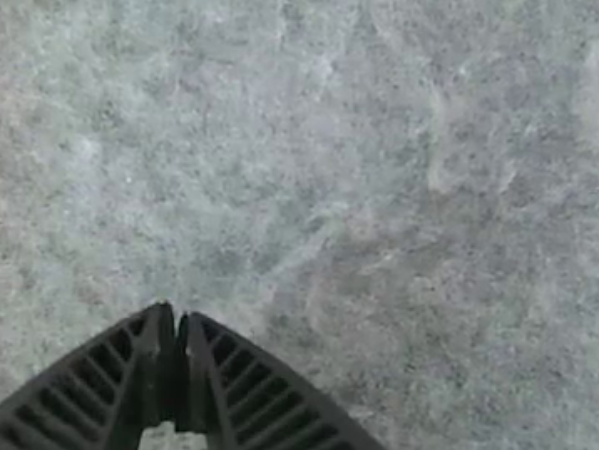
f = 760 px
A string stretched from the spot at pixel [30, 261] to the spot at pixel [547, 87] would measure 12.9 cm.
A string stretched from the spot at pixel [136, 12] to the spot at pixel [231, 194] would measure 4.9 cm.
A string stretched from the spot at pixel [568, 51] to the spot at pixel [472, 320] would measure 7.2 cm.
From where the picture was taken, the spot at pixel [568, 51] is about 19.6 cm away.
From the lens, the spot at pixel [231, 194] is about 17.2 cm away.
